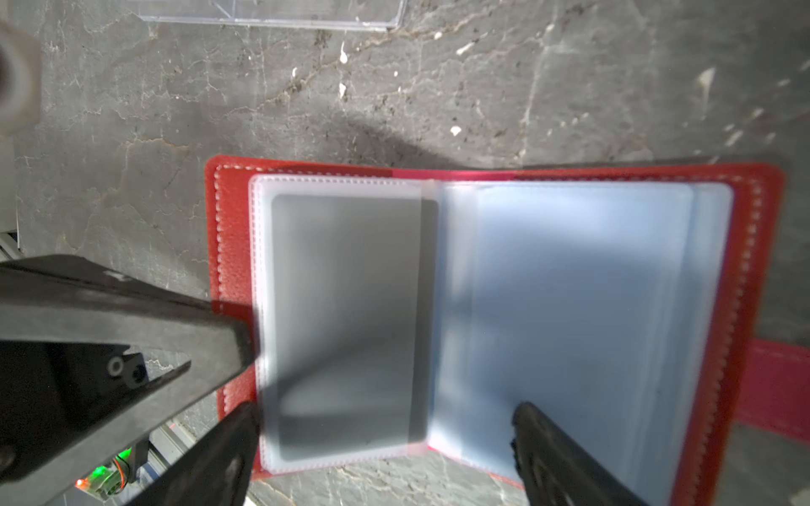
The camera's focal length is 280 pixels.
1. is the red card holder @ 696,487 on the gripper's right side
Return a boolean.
True
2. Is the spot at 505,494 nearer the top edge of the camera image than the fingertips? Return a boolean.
False
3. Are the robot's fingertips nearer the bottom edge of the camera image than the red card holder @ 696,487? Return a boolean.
False
